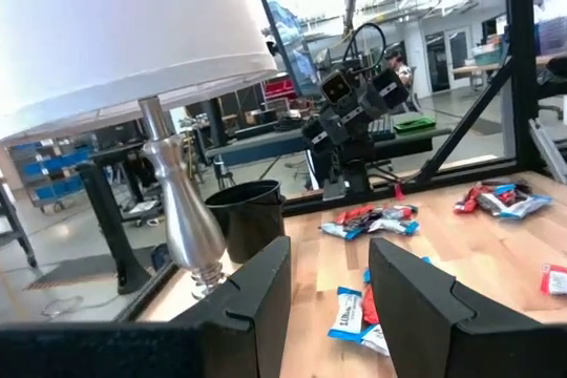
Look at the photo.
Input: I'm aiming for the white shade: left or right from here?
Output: left
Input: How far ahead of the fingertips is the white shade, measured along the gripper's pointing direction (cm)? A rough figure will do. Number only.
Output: 13
